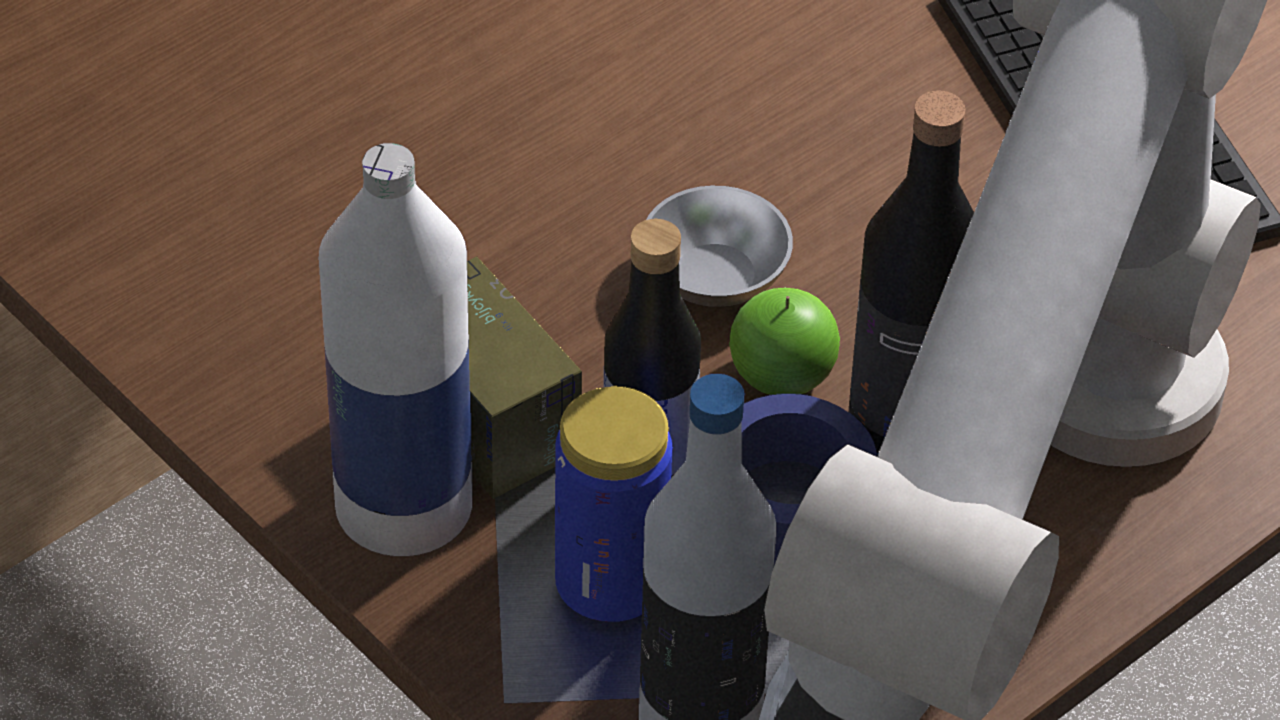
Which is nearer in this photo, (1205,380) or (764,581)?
(764,581)

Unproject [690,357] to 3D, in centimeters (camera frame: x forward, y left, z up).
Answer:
(229.6, -3.1, 0.2)

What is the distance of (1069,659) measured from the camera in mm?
2324

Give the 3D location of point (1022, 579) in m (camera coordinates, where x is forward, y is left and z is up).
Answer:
(1.908, -0.196, -0.112)

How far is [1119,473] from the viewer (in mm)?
2426

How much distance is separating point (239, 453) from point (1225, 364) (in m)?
0.65

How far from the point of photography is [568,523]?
2277mm

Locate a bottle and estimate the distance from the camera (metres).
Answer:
(397, 363), 2.232 metres

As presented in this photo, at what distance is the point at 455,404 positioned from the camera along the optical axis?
228.9 cm

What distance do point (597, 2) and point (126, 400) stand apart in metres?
0.49

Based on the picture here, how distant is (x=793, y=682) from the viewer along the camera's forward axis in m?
2.06

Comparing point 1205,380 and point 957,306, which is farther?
point 1205,380

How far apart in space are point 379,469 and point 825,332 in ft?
1.04

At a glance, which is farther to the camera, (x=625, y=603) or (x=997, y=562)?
(x=625, y=603)

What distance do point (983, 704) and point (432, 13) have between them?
3.071ft

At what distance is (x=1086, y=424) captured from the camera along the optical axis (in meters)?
2.41

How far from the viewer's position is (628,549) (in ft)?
7.47

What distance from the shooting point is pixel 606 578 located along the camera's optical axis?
2298mm
